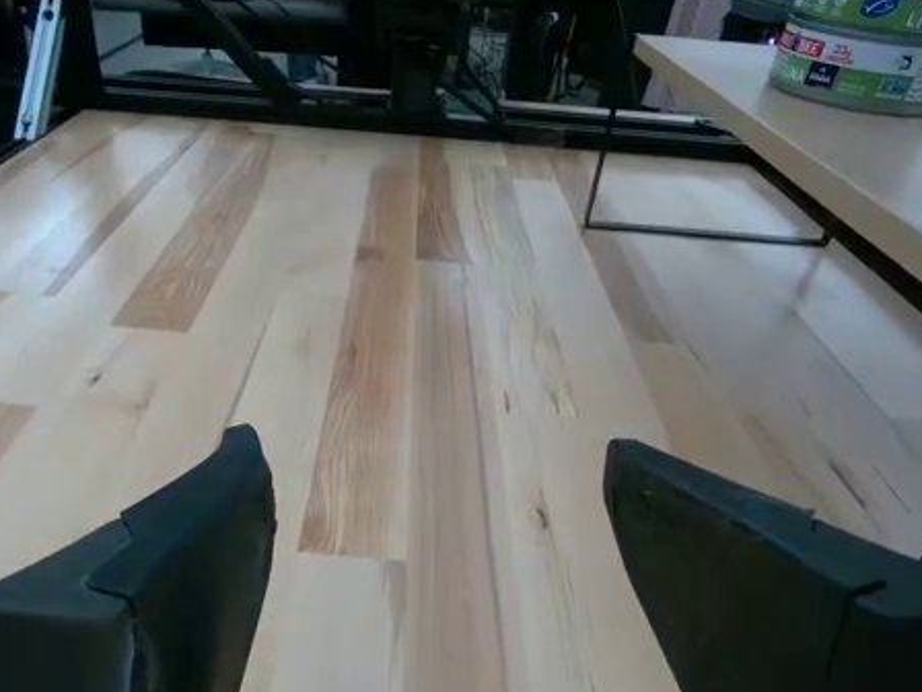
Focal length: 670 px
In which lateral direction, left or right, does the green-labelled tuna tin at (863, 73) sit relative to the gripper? right
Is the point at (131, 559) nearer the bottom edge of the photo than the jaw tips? yes
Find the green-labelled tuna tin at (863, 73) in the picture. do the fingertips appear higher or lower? lower
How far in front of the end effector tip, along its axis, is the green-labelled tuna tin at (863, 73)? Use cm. 24.8 cm
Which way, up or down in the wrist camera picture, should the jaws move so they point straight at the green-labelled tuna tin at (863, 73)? up
